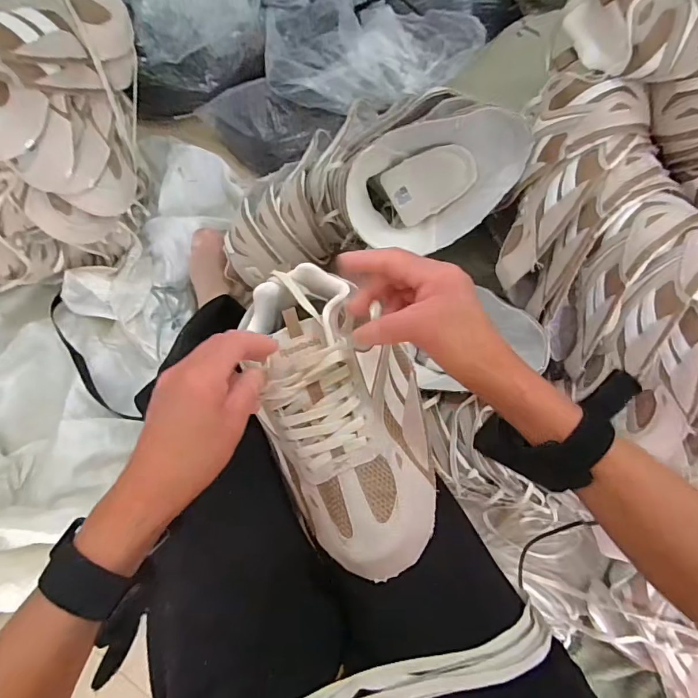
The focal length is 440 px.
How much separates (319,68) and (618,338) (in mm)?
685

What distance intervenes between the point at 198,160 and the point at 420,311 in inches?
29.43

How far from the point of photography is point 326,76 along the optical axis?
78.5cm

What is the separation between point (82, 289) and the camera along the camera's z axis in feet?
2.343

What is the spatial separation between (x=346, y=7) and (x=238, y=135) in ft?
1.058

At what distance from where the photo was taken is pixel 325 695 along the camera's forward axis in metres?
0.304

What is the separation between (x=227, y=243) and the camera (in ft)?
2.262

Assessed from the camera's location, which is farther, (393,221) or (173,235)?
(173,235)

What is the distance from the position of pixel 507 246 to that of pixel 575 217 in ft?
0.278

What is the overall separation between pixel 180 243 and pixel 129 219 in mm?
89

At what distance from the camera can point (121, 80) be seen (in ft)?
1.841

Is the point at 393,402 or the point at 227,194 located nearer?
the point at 393,402

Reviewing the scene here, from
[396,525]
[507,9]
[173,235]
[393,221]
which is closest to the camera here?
[396,525]

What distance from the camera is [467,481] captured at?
1.823ft

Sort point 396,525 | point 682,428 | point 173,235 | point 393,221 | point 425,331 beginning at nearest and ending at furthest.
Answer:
point 425,331, point 396,525, point 682,428, point 393,221, point 173,235

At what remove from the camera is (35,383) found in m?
0.693

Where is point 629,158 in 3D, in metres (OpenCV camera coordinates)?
(0.300, -0.204, 0.468)

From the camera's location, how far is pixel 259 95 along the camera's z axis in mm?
835

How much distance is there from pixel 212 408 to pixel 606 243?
1.445 feet

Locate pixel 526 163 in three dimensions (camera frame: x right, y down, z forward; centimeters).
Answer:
(20.8, -21.8, 51.6)

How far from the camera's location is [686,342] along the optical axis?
0.445 meters

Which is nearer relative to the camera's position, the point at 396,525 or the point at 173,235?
the point at 396,525

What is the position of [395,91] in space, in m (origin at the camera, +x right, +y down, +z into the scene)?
(0.085, -0.474, 0.808)
